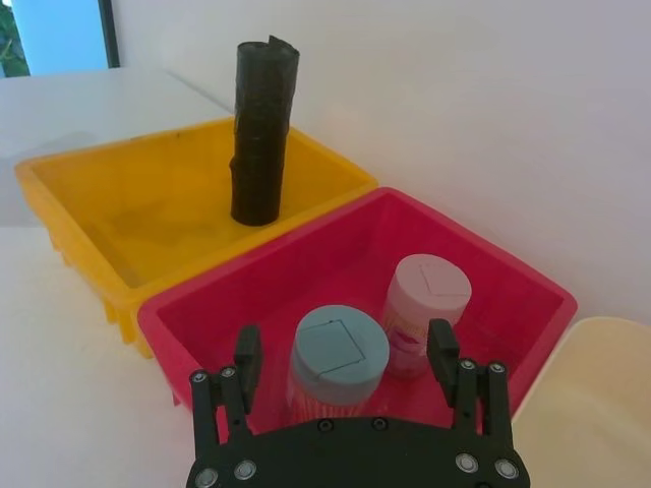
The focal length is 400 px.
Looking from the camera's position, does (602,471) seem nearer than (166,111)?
Yes

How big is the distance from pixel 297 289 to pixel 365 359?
0.131 m

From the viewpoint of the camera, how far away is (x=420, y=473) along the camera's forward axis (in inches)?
3.81

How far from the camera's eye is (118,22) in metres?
0.726

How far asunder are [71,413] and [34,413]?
0.021 metres

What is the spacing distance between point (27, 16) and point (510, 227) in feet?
4.462

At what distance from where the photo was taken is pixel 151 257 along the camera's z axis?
344 mm

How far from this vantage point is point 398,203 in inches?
13.52

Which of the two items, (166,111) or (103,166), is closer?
(103,166)

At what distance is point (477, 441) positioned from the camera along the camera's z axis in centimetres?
10.4

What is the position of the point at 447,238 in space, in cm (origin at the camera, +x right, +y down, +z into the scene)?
(9.9, -0.5, 32.1)

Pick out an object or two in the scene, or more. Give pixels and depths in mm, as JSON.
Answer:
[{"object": "red bin", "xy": [337, 263], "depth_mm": 343}, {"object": "pink-lidded jar", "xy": [428, 295], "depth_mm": 238}, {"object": "yellow bin", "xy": [153, 202], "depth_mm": 390}, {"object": "blue-lidded jar", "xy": [339, 345], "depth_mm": 197}]

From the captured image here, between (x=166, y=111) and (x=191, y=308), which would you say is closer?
(x=191, y=308)

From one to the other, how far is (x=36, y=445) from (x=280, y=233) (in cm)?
18.9

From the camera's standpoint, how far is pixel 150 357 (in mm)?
268

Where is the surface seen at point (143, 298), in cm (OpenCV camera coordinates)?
(-10.0, 3.0, 22.2)

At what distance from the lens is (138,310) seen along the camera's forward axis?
0.709 ft

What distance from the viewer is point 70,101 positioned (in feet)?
1.781
